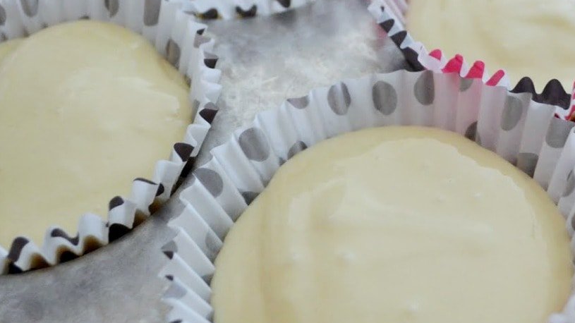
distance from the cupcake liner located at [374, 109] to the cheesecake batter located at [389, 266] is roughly 3.4 cm
